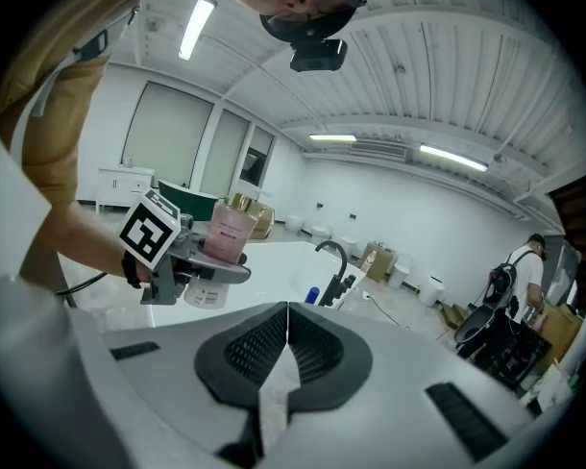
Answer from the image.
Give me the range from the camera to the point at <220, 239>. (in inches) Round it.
8 inches

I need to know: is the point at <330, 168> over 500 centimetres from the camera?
No

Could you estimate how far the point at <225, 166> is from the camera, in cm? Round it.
318 centimetres

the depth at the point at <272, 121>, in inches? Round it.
123 inches

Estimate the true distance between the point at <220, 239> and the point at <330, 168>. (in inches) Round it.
178 inches

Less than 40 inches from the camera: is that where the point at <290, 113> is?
No

